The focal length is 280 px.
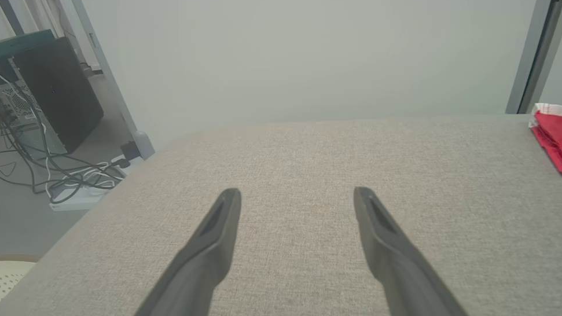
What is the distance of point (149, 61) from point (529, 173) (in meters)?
0.745

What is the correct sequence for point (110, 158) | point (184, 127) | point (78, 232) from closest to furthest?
point (78, 232), point (184, 127), point (110, 158)

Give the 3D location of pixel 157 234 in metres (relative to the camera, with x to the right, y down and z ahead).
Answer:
(-0.111, 0.069, 0.266)

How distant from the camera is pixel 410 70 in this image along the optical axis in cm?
60.2

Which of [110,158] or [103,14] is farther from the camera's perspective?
[110,158]

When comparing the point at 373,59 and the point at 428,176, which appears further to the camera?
the point at 373,59

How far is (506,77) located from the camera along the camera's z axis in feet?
1.876

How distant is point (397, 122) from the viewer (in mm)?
389

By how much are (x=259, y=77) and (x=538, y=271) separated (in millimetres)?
609

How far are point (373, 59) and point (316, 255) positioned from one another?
517 millimetres

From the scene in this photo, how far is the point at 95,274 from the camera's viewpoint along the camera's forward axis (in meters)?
0.243

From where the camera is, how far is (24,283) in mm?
265

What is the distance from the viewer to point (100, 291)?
226 millimetres

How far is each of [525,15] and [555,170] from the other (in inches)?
17.92

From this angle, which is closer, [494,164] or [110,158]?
[494,164]

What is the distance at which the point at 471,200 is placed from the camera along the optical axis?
0.223 meters

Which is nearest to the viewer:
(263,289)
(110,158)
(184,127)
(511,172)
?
(263,289)

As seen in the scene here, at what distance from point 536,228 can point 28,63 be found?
1.626 metres

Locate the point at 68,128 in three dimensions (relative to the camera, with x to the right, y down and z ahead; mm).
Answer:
(-1009, -138, 1402)

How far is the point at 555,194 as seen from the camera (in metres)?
0.211

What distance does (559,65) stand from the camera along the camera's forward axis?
53.6cm

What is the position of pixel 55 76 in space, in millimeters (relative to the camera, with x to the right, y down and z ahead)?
(-1039, -376, 1358)

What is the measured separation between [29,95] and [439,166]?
149.1 cm
